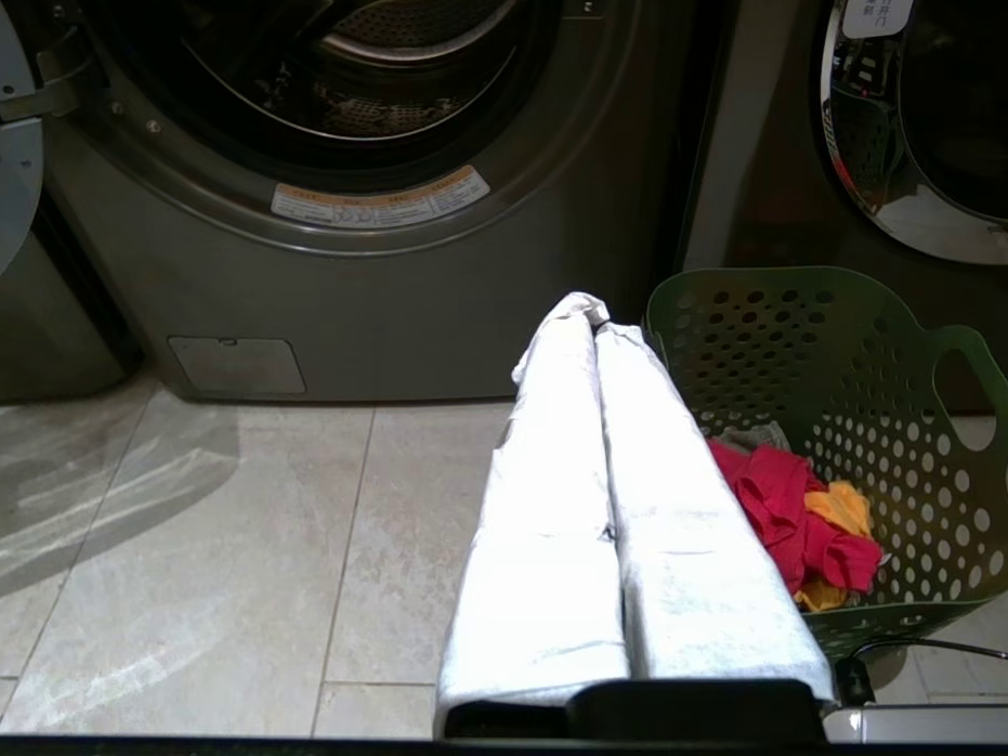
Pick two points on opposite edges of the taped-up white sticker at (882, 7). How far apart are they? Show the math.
True size ≈ 5.3 cm
Edges: (846, 7), (911, 7)
Size in the image = 911 - 846 = 65 px
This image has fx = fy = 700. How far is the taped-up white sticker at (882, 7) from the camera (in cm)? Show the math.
Depth = focal length × true size / size in the image = 700 × 5.3 / 65 = 57.1 cm
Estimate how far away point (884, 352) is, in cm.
73.1
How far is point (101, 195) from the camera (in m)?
0.717
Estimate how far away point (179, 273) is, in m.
0.799
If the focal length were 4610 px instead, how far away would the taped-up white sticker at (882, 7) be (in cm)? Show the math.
Depth = focal length × true size / size in the image = 4610 × 5.3 / 65 = 375.9 cm
